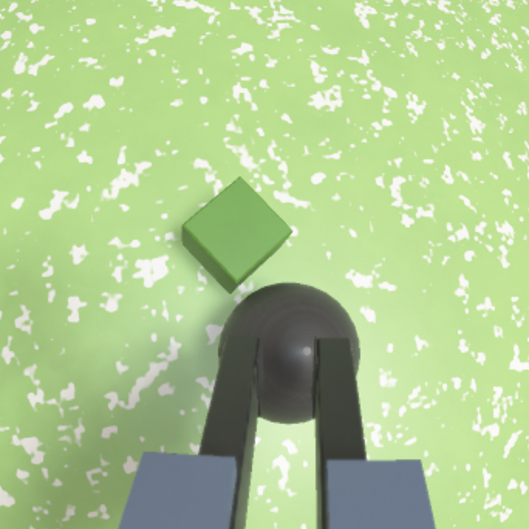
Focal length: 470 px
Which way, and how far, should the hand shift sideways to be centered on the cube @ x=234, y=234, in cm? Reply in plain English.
To line the gripper up with the cube @ x=234, y=234, it needs to move 2.7cm to the left.

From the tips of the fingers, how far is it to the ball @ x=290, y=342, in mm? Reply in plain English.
The straight-line distance between the gripper tips and the ball @ x=290, y=342 is 29mm.

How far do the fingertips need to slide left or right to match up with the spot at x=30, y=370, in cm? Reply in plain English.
Lining my fingers up with the spot at x=30, y=370 takes a sideways move of 13.9cm to the left.

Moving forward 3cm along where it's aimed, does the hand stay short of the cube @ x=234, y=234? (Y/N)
Y

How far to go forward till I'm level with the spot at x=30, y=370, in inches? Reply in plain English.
Counting only the direction the gripper points, the spot at x=30, y=370 is ahead of the jaw tips by 1.8in.

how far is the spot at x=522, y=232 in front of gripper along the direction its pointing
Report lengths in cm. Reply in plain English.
The gripper's remaining advance to be level with the spot at x=522, y=232 is 16.3cm.

